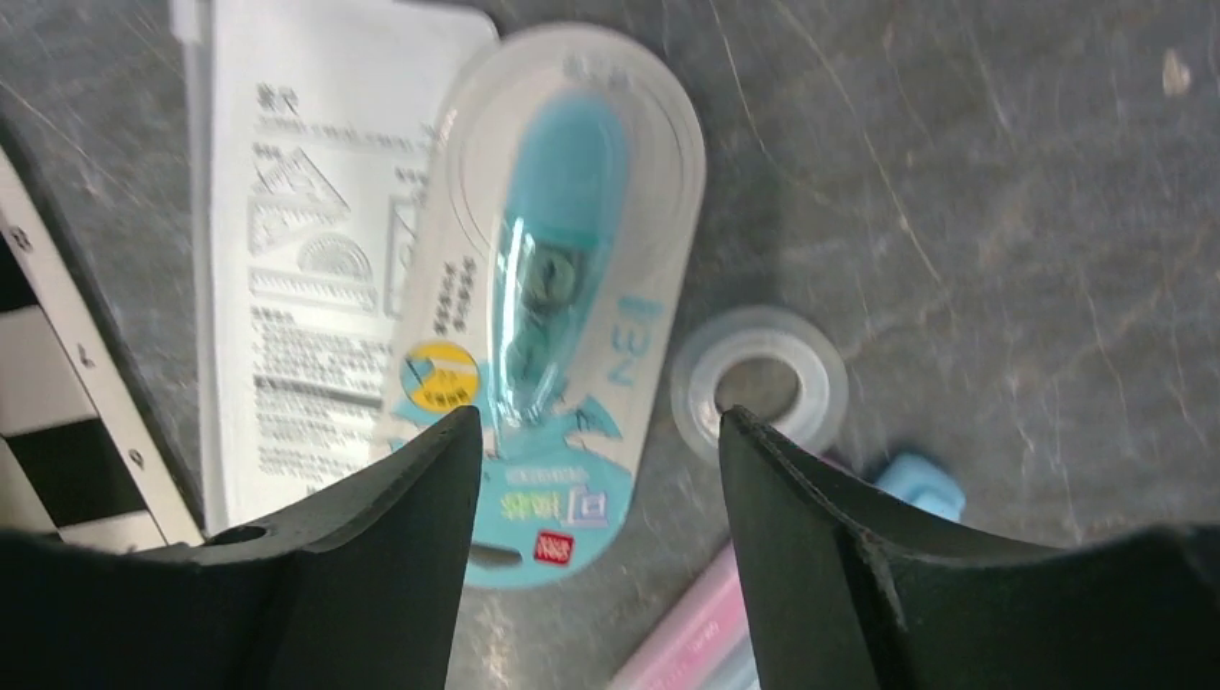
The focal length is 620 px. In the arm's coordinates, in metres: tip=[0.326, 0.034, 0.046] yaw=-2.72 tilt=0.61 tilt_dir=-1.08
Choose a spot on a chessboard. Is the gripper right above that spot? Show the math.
Chessboard: pixel (91, 492)
Where the gripper would land: (608, 371)
Offset right in the picture ~ -0.177 m
Offset up in the picture ~ -0.047 m
Picture right, in the arm's axes = (cos(yaw), sin(yaw)) = (cos(-2.72), sin(-2.72)) = (-0.912, -0.409)
Picture up, in the arm's axes = (-sin(yaw), cos(yaw)) = (0.409, -0.912)
Move = offset right * picture right + offset up * picture up = -0.177 * (-0.912, -0.409) + (-0.047) * (0.409, -0.912) = (0.142, 0.115) m
Goal = tip + move = (0.326, 0.034) + (0.142, 0.115) = (0.468, 0.149) m
Length of the move = sqrt(0.142**2 + 0.115**2) = 0.183 m
Lined up (within 0.02 m)? 0.183 >= 0.02, so no
